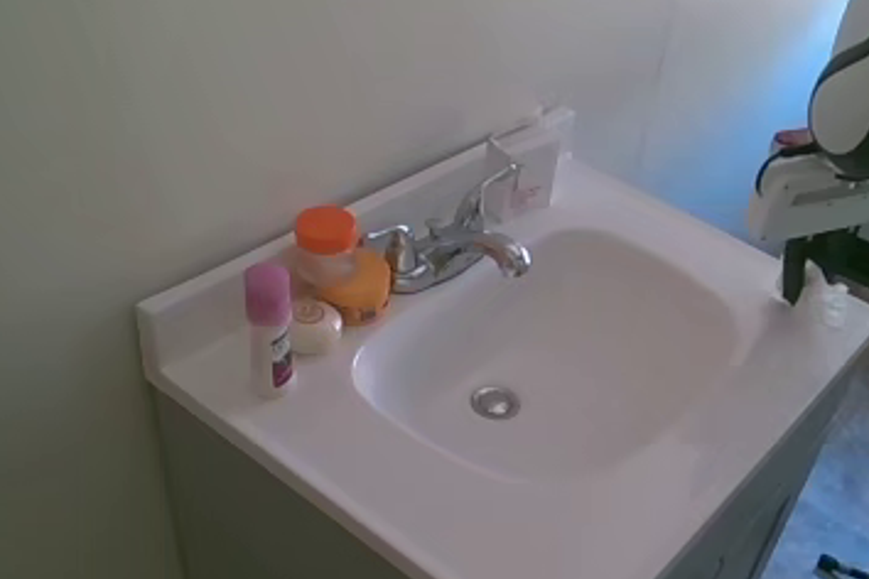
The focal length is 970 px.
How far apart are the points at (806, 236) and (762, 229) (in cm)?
7.0
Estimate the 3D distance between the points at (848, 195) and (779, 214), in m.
0.08
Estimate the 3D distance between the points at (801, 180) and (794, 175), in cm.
1.1
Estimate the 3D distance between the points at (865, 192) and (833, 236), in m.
0.07
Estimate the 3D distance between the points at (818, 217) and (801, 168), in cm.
6.3
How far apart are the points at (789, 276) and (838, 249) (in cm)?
5.7
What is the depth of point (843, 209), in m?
0.97
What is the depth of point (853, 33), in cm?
85.2
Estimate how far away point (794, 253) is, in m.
1.01
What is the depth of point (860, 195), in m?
0.97
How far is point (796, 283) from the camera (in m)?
1.03
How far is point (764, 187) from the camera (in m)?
0.93
